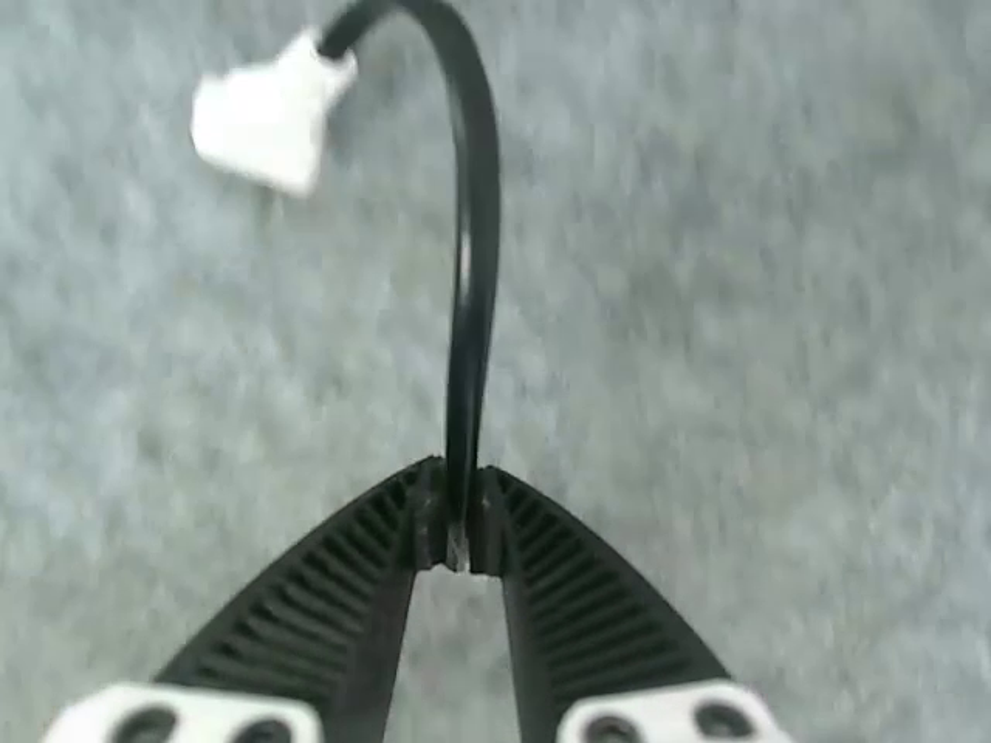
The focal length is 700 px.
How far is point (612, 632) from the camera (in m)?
0.089
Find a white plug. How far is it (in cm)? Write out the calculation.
Position in the image: (273, 123)
Endpoints: (240, 175), (292, 39)
Size in the image = √((292 − 240)² + (175 − 39)²) = 146 px
Actual size ≈ 3.1 cm
Distance from the camera = focal length × actual size / size in the image = 700 × 3.1 / 146 = 14.9 cm
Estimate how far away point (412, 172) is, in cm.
15.9
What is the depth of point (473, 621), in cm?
20.3
